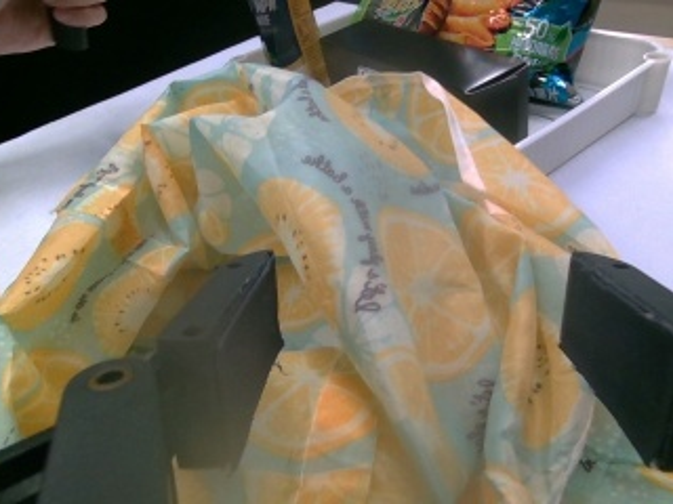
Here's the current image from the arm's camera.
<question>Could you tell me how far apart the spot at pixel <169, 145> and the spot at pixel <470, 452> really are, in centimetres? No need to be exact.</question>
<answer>18 cm</answer>
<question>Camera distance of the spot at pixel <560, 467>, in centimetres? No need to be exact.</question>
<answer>11 cm</answer>
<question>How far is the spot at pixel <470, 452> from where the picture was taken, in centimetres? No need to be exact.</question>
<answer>11 cm</answer>
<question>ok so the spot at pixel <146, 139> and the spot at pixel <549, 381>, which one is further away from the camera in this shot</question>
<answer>the spot at pixel <146, 139></answer>
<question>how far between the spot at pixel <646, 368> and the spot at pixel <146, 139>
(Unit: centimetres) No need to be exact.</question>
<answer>21 cm</answer>
